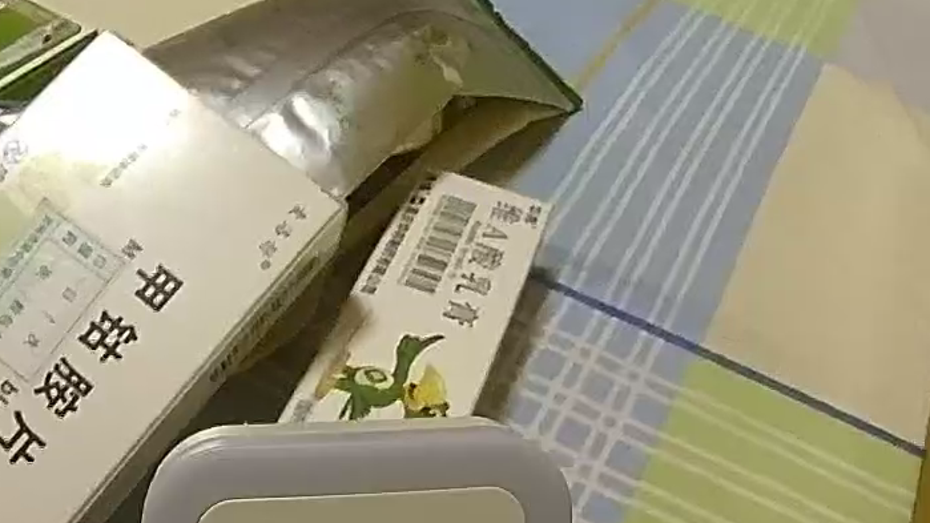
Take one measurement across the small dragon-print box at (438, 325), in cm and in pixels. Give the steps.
True span ≈ 3.8 cm
Opposite edges: (357, 281), (495, 357)
Span in the image = √((495 − 357)² + (357 − 281)²) = 158 px
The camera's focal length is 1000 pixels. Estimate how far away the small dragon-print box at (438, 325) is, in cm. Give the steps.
Depth = focal length × true span ÷ span in the image = 1000 × 3.8 ÷ 158 = 24.1 cm
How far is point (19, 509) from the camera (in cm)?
19.5
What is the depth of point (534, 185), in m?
0.309
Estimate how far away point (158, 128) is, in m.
0.213
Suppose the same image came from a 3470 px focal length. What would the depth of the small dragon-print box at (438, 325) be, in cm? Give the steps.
Depth = focal length × true span ÷ span in the image = 3470 × 3.8 ÷ 158 = 83.5 cm
